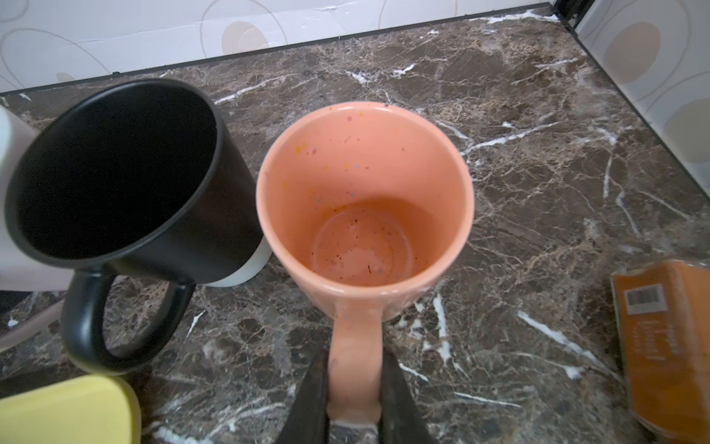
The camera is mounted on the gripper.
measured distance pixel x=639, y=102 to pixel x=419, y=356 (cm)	38.3
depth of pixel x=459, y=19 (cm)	31.3
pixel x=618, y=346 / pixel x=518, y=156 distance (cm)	14.4
